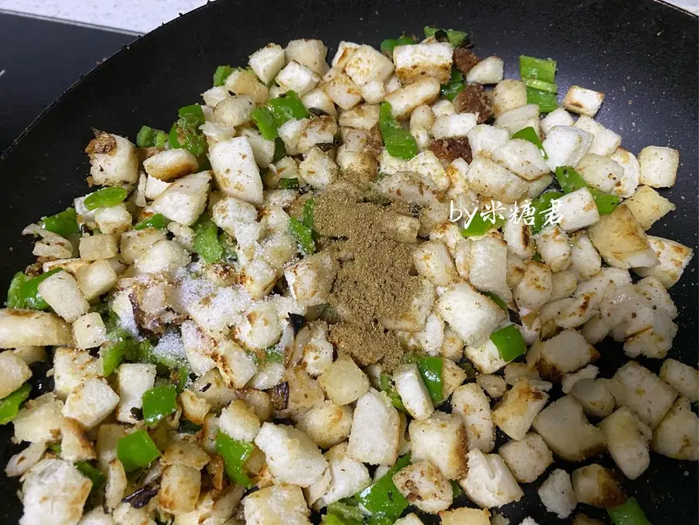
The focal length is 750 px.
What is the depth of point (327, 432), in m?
0.220
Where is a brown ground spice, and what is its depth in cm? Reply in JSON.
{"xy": [365, 274], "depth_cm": 22.5}
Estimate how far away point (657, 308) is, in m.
0.232
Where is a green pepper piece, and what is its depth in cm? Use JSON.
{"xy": [395, 134], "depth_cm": 25.8}
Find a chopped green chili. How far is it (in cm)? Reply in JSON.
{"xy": [579, 183], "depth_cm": 25.0}
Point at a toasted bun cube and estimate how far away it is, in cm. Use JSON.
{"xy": [526, 457], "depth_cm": 21.8}
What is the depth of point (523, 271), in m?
0.234
